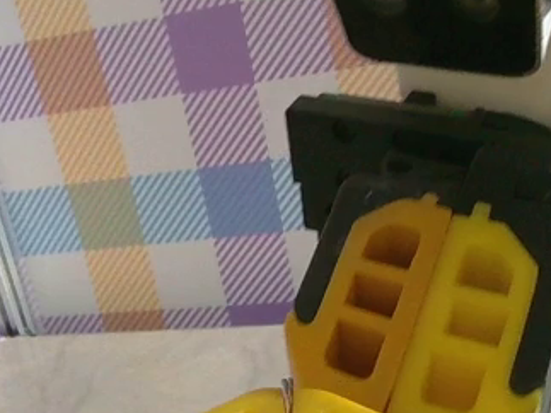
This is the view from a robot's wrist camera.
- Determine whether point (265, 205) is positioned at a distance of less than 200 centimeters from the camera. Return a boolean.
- true
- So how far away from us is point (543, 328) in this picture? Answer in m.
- That's 0.121 meters.
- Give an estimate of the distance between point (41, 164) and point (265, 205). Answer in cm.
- Around 28.5 centimeters.
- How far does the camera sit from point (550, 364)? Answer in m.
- It's roughly 0.119 meters from the lens.
